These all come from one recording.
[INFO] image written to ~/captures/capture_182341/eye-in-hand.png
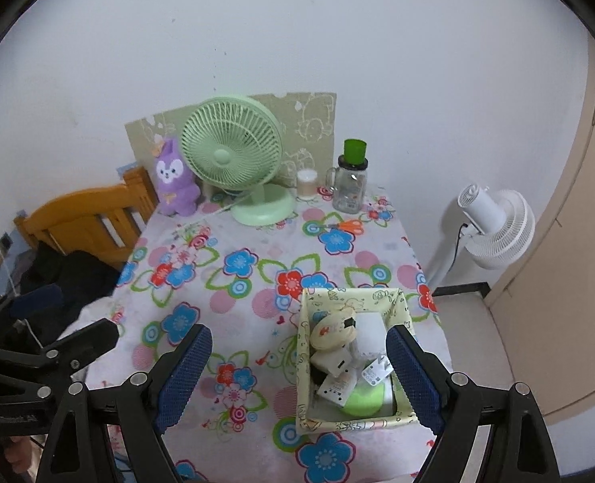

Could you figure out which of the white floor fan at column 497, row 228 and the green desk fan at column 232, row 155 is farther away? white floor fan
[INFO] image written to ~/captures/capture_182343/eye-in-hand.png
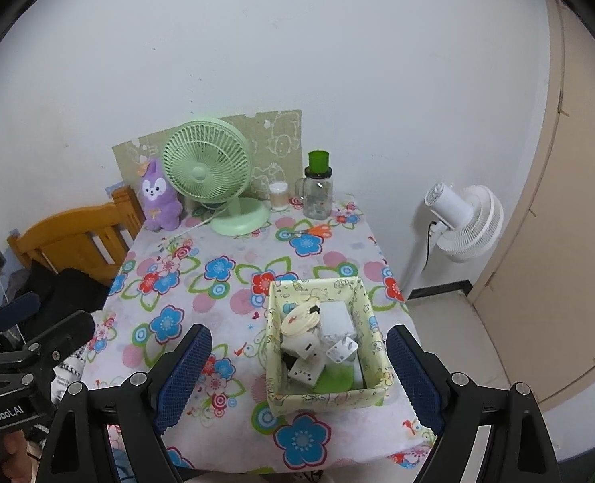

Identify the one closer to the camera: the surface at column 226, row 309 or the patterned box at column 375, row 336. patterned box at column 375, row 336
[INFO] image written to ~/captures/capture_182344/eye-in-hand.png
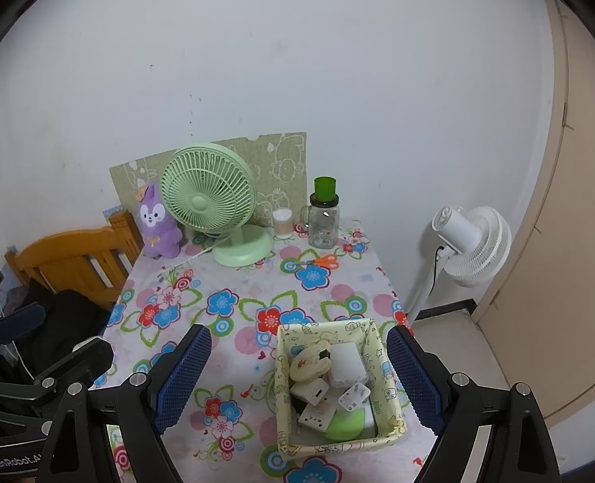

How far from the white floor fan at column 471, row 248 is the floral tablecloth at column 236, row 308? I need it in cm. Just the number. 71
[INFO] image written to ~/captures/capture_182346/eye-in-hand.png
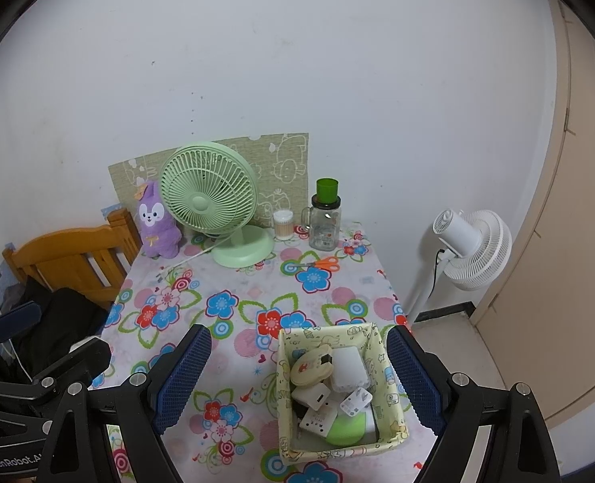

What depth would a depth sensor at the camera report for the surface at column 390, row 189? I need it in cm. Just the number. 73
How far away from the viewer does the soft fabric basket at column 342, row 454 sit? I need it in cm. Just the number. 20
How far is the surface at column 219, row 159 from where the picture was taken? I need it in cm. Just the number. 42
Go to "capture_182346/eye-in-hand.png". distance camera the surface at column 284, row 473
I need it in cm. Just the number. 24
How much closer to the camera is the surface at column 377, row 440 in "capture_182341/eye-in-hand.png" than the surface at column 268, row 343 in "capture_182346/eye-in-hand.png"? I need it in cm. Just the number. 18
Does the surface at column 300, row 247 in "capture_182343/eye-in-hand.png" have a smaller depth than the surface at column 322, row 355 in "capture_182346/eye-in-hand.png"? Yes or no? no
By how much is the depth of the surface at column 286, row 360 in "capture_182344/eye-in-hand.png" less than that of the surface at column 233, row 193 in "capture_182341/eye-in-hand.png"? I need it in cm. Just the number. 32
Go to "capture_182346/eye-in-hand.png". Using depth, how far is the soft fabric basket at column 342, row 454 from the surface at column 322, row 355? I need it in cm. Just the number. 16
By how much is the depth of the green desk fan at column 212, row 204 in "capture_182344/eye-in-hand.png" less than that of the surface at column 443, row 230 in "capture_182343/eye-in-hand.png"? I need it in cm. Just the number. 27
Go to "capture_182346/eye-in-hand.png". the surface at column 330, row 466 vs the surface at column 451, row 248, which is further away surface at column 451, row 248
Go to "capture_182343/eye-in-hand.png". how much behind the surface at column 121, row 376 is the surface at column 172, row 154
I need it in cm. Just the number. 12
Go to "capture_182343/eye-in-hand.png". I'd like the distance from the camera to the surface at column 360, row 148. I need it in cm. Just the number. 71
